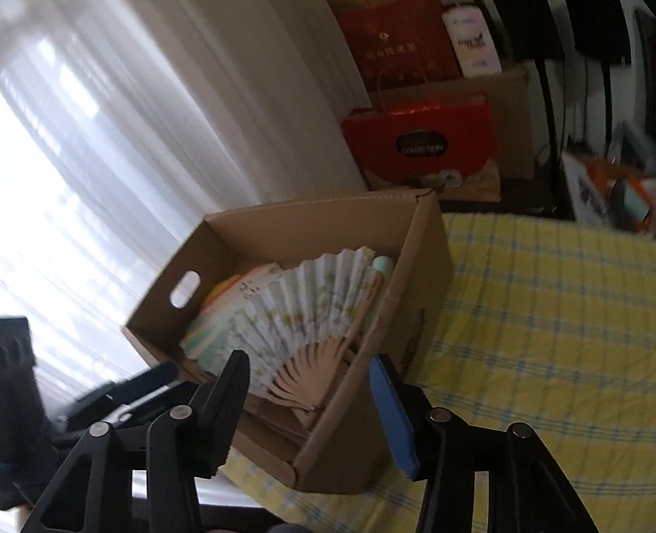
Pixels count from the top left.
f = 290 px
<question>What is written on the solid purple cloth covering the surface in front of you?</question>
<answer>The cloth is yellow plaid, not purple.</answer>
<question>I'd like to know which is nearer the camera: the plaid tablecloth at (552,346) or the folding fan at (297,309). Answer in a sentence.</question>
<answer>It's the plaid tablecloth.</answer>
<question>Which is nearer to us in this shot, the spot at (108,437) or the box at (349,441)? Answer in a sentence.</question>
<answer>The spot at (108,437) is nearer the lens.</answer>
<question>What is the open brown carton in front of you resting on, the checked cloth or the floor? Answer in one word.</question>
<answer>Cloth</answer>
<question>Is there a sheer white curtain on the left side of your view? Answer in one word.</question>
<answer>Yes</answer>
